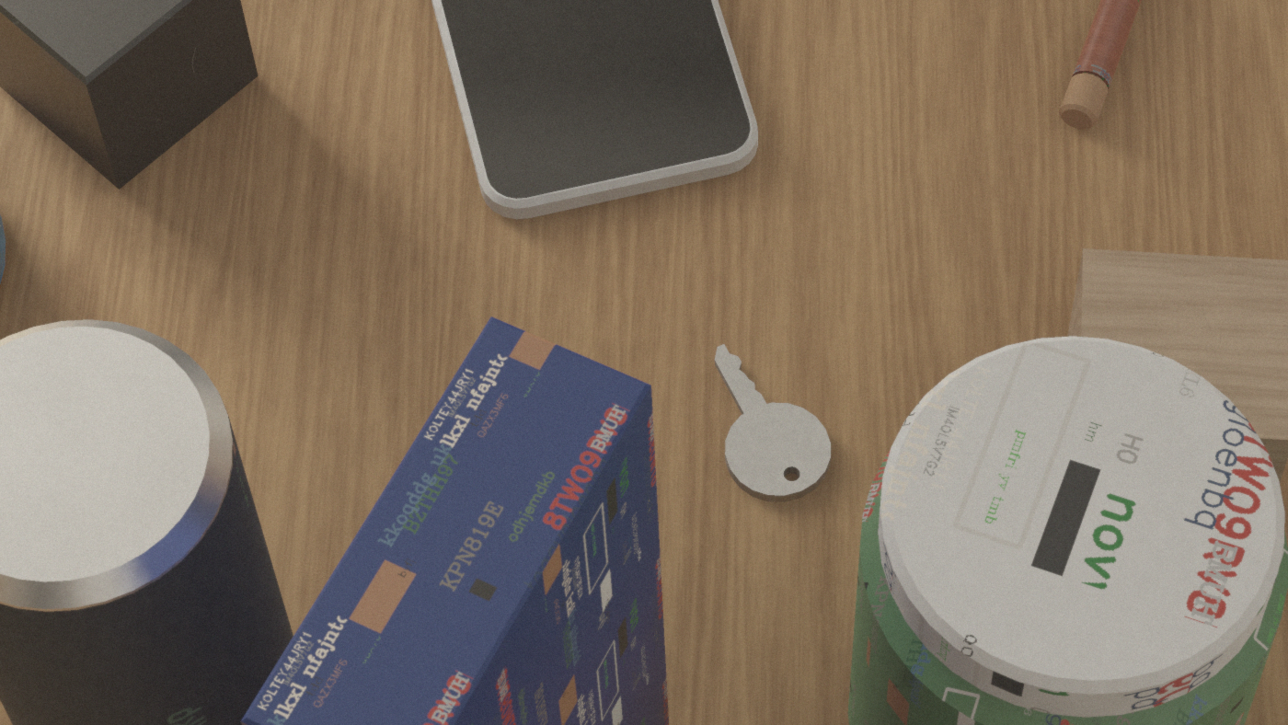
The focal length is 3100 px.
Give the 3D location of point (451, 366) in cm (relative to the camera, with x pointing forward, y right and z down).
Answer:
(76.8, -4.8, 0.1)

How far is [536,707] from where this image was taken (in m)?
0.586

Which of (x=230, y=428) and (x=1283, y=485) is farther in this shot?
(x=1283, y=485)

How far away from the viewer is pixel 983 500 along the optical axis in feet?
2.037

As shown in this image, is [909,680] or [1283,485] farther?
[1283,485]

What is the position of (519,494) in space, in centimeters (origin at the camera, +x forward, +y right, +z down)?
(55.8, -2.2, 2.4)

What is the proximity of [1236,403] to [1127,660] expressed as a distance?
118 millimetres

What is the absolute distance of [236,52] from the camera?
798mm

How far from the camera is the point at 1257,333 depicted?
27.98 inches

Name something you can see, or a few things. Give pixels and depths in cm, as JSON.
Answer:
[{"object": "jar", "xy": [1068, 548], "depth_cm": 61.5}]

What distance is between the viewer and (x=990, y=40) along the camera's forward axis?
32.00 inches

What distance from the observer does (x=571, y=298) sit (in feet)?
2.548

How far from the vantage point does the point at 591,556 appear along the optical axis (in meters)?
0.579

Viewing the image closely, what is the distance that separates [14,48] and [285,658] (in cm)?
28.6

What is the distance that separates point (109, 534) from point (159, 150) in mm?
210

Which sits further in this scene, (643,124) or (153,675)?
(643,124)

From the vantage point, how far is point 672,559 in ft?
2.425

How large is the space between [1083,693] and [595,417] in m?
0.114
